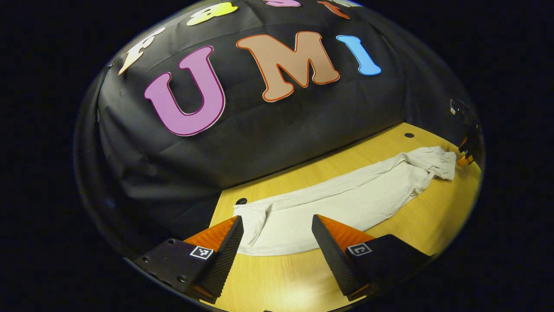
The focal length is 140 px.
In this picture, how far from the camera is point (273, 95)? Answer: 41.0 centimeters
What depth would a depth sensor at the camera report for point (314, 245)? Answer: 26.5 centimeters
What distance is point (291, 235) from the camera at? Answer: 31.9 centimeters
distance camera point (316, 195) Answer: 40.5 centimeters
